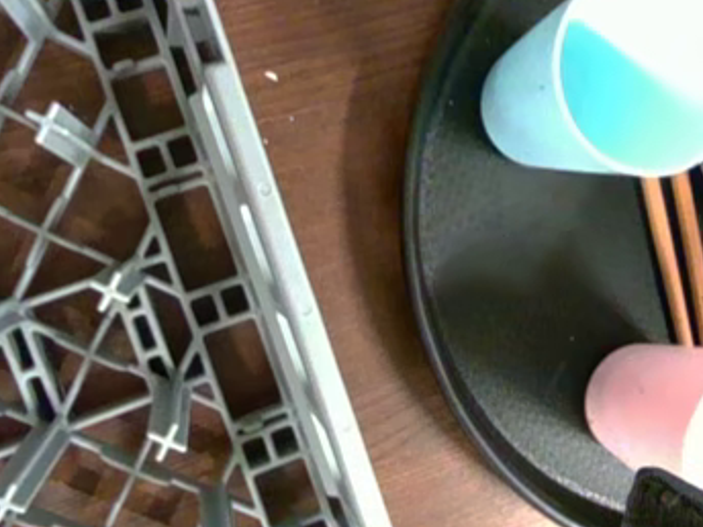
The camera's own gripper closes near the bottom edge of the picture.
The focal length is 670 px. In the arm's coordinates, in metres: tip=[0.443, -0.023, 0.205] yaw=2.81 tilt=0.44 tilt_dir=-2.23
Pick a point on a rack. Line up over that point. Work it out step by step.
Rack: at (266, 272)
Going straight down, the gripper lands at: (237, 328)
Offset right in the picture ≈ 0.006 m
Offset up in the picture ≈ 0.029 m
Picture right, in the arm's axes = (cos(yaw), sin(yaw)) = (cos(2.81), sin(2.81)) = (-0.946, 0.326)
Picture up, in the arm's axes = (-sin(yaw), cos(yaw)) = (-0.326, -0.946)
Move = offset right × picture right + offset up × picture up = 0.006 × (-0.946, 0.326) + 0.029 × (-0.326, -0.946) = (-0.015, -0.025) m
Target = tip + move = (0.443, -0.023) + (-0.015, -0.025) = (0.428, -0.048) m
Length of the move = √((-0.015)² + (-0.025)²) = 0.029 m
Lined up before the move (within 0.02 m)? 0.029 ≥ 0.02, so no
